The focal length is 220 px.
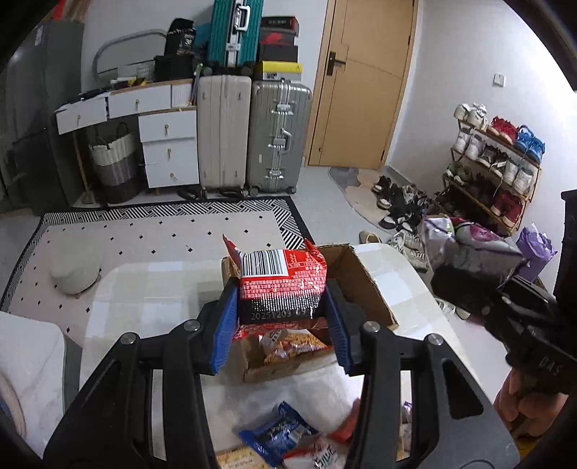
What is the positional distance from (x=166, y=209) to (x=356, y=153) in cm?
204.6

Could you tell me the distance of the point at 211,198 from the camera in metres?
1.565

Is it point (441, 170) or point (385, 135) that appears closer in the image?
point (441, 170)

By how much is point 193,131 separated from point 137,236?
75.1cm

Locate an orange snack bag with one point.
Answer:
(289, 348)

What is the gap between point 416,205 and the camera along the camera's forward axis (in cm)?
180.5

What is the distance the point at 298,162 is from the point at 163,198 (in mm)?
1033

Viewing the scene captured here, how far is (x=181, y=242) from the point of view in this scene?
1203 mm

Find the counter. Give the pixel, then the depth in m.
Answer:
(152, 296), 0.411 m

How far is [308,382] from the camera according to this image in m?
0.326

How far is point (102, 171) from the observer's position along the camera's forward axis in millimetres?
1219

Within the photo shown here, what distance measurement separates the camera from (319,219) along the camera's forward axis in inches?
60.80

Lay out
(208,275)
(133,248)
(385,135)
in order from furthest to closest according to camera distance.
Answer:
(385,135)
(133,248)
(208,275)

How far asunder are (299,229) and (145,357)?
1.363 m

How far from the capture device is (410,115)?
2138 mm

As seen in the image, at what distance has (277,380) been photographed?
0.324 m

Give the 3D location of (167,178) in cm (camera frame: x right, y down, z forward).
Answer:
(-84.2, -36.6, 144.3)

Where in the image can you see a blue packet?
(278,435)

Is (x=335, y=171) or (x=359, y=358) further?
(x=335, y=171)

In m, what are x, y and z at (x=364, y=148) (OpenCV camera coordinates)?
(0.923, -0.921, 2.370)

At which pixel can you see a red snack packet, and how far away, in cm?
(281, 285), 11.6 cm

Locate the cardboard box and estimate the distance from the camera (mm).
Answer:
(360, 285), 361 mm
